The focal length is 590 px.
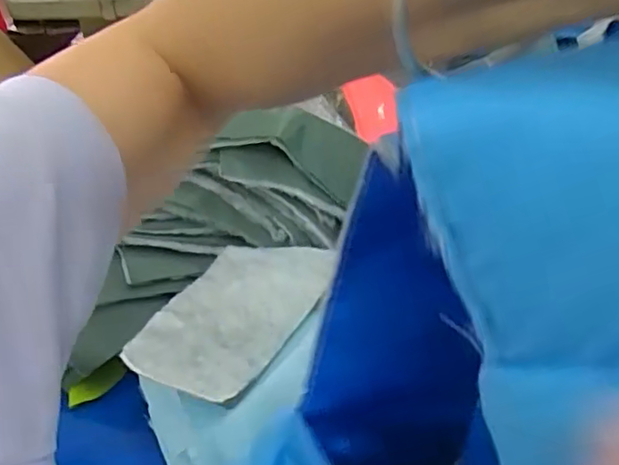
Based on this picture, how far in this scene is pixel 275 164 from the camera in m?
0.729

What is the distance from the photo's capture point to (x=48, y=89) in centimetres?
22.6

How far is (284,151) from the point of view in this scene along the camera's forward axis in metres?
0.719

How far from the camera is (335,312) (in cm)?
31.8

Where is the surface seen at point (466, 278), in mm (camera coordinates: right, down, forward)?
(43, 13, 164)

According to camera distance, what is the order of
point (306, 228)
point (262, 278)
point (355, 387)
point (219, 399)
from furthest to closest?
1. point (306, 228)
2. point (262, 278)
3. point (219, 399)
4. point (355, 387)

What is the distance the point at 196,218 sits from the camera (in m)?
0.693

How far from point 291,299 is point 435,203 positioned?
0.482m

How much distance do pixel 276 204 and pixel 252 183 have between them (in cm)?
4.1

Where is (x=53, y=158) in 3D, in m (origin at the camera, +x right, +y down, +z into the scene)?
(-0.098, -0.028, 0.220)

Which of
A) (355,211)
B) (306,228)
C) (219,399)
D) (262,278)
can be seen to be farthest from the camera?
(306,228)

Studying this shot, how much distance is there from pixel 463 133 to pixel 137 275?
0.555 meters

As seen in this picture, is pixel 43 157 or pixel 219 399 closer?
pixel 43 157

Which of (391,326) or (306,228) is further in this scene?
(306,228)

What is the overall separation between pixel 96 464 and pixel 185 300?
199mm

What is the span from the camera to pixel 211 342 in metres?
0.591

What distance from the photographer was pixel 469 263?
0.526ft

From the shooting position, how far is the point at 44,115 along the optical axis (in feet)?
0.723

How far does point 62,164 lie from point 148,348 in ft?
1.269

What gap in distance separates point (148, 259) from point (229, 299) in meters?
0.111

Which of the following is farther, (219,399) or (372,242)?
(219,399)

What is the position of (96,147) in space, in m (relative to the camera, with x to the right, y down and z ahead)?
(-0.086, -0.034, 0.234)

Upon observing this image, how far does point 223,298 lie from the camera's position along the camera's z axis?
631 mm
